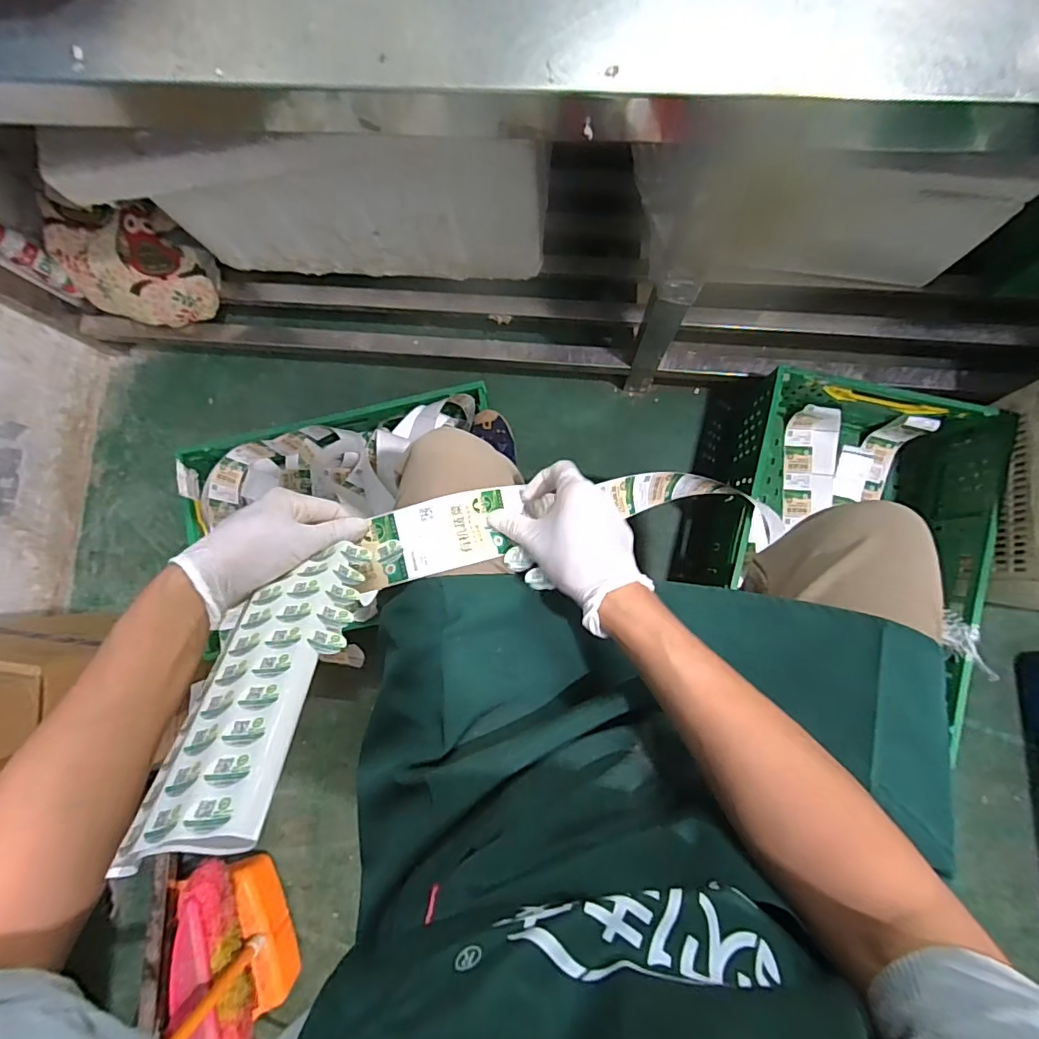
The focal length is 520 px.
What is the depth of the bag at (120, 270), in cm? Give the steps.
Endpoints: (51, 257), (213, 258)
Real span: about 32.0 cm
Span in the image = sqrt((213 - 51)^2 + (258 - 257)^2) = 162 px
Depth = focal length * real span / span in the image = 520 * 32.0 / 162 = 102.7 cm
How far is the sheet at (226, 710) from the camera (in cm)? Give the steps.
Endpoints: (363, 548), (108, 876)
Real span: about 25.5 cm
Span in the image = sqrt((363 - 108)^2 + (876 - 548)^2) = 415 px
Depth = focal length * real span / span in the image = 520 * 25.5 / 415 = 32.0 cm
